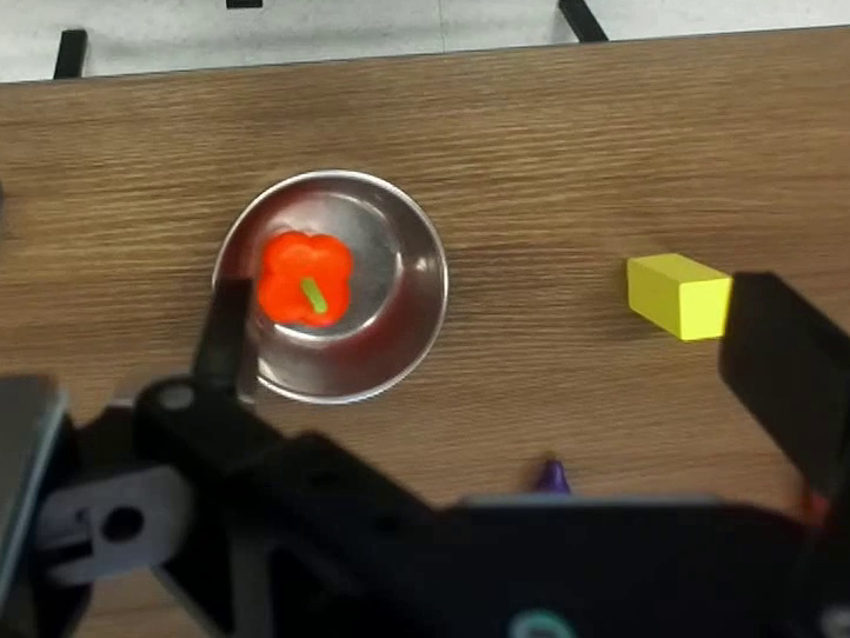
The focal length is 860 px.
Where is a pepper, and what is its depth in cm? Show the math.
Pixel: (305, 259)
Endpoints: (300, 324), (308, 235)
Apparent size = √((308 - 300)² + (324 - 235)²) = 89 px
Real size ≈ 4.6 cm
Depth = focal length × real size / apparent size = 860 × 4.6 / 89 = 44.4 cm
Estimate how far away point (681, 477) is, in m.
0.508
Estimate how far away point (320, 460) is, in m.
0.093
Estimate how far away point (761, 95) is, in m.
0.479
